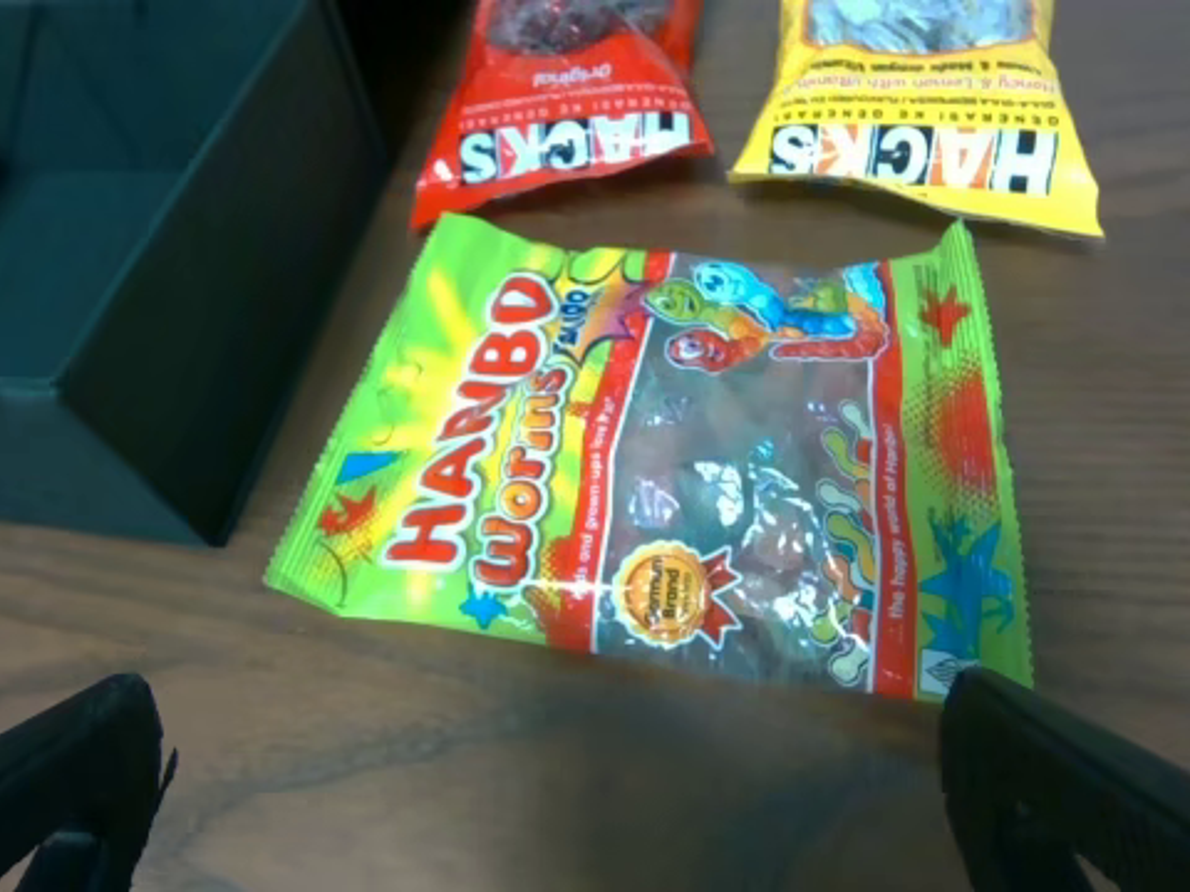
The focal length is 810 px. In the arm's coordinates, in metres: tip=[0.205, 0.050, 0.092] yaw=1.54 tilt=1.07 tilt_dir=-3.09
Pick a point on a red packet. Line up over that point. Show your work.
Red packet: at (571, 110)
Where the gripper would land: (612, 873)
Offset right in the picture: about -0.001 m
Offset up in the picture: about 0.248 m
Picture right, in the arm's axes = (cos(yaw), sin(yaw)) = (cos(1.54), sin(1.54)) = (0.031, 1.000)
Picture up, in the arm's axes = (-sin(yaw), cos(yaw)) = (-1.000, 0.031)
Move = offset right * picture right + offset up * picture up = -0.001 * (0.031, 1.000) + 0.248 * (-1.000, 0.031) = (-0.248, 0.007) m
Goal = tip + move = (0.205, 0.050) + (-0.248, 0.007) = (-0.043, 0.057) m
Distance to move = sqrt((-0.248)^2 + 0.007^2) = 0.248 m
Already lined up (within 0.02 m)? 0.248 >= 0.02, so no
